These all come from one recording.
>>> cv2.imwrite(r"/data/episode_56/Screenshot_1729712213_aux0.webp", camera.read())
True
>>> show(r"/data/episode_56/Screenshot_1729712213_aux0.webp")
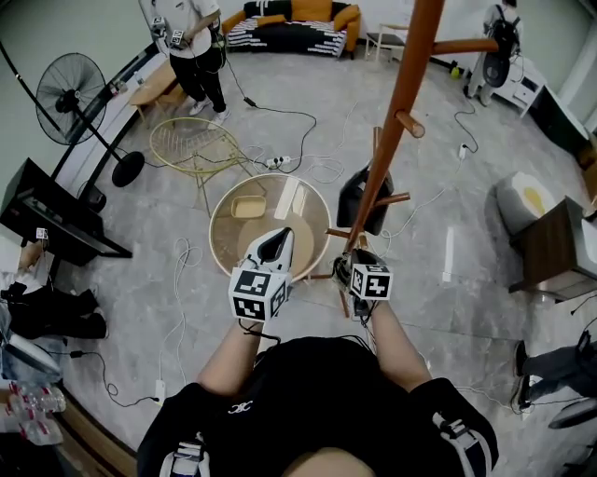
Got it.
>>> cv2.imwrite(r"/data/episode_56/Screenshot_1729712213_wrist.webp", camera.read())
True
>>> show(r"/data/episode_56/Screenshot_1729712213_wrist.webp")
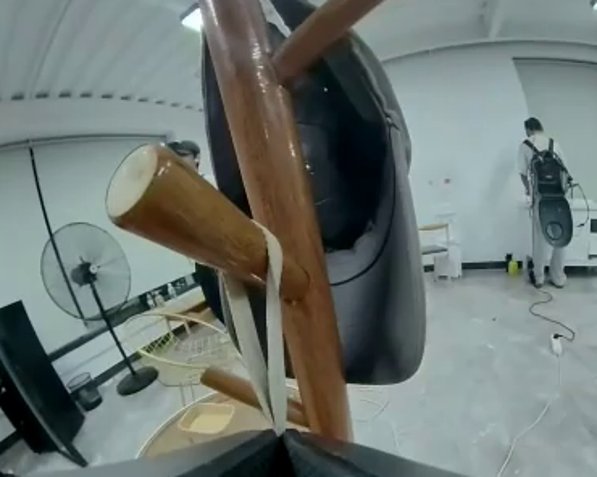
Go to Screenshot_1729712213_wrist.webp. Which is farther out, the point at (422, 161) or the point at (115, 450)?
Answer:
The point at (422, 161).
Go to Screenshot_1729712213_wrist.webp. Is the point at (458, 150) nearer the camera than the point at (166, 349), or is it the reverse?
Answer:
The point at (166, 349).
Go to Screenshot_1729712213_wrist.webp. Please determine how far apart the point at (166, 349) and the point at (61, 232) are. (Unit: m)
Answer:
About 2.32 meters.
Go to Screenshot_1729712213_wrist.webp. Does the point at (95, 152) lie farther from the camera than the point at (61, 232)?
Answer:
Yes.
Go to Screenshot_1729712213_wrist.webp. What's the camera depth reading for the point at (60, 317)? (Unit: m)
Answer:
About 2.49 meters.
